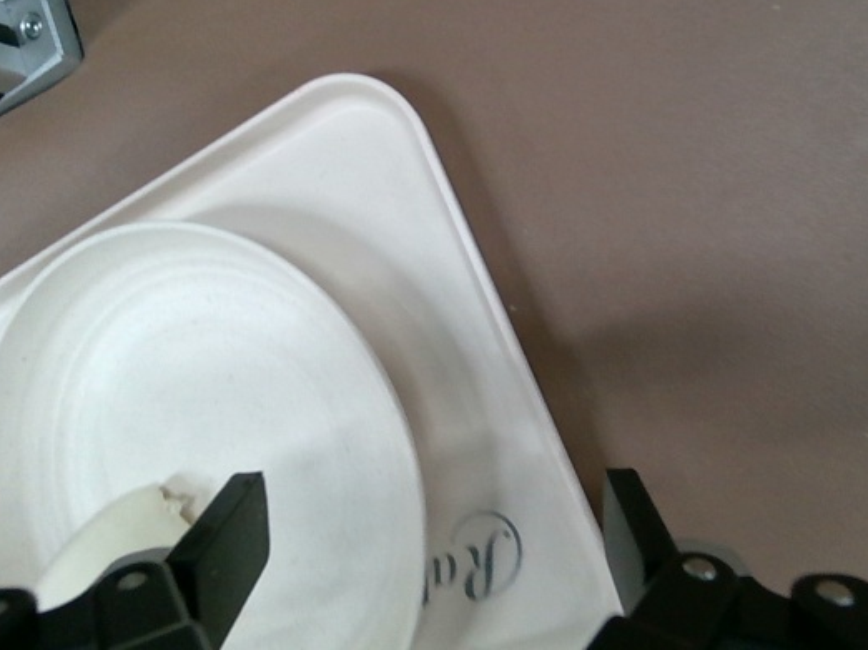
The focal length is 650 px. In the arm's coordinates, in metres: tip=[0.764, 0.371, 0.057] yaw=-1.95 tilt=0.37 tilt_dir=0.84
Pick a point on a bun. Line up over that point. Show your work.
Bun: pixel (117, 534)
Where the gripper would land: (500, 433)
Error right in the image: about -0.140 m
Error up in the image: about -0.042 m
Image right, in the arm's axes = (cos(yaw), sin(yaw)) = (cos(-1.95), sin(-1.95)) = (-0.370, -0.929)
Image up, in the arm's axes = (-sin(yaw), cos(yaw)) = (0.929, -0.370)
Move = error right * image right + error up * image up = -0.140 * (-0.370, -0.929) + (-0.042) * (0.929, -0.370) = (0.013, 0.146) m
Target = tip + move = (0.764, 0.371) + (0.013, 0.146) = (0.777, 0.517) m
Distance to move = sqrt(0.013^2 + 0.146^2) = 0.147 m
Lined up already (within 0.02 m)? 0.147 >= 0.02, so no
